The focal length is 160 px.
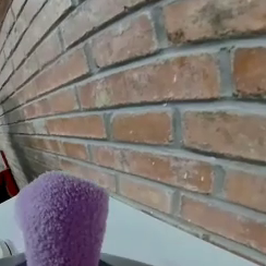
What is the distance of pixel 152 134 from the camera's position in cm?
24.9

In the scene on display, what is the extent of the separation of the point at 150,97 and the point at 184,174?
4.33 inches

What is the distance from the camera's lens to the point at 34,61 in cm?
36.8

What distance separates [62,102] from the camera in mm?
352

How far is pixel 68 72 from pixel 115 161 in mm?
197

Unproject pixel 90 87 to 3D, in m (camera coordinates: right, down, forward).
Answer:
(-0.069, -0.081, 0.288)

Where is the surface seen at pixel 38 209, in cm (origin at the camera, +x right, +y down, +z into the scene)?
(-3.7, 3.1, 5.5)

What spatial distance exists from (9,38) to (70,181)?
0.593m

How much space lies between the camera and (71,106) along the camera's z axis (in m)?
0.338

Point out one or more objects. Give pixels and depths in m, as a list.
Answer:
- cloth [61, 241]: 0.051 m

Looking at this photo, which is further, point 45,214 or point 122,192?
point 122,192

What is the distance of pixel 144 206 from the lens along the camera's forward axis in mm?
296

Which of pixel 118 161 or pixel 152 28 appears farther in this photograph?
pixel 118 161

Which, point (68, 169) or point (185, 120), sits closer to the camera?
point (185, 120)

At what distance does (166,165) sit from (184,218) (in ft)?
0.299

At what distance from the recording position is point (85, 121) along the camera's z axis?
1.071ft

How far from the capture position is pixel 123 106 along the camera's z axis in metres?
0.262

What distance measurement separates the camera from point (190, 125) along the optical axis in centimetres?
21.3
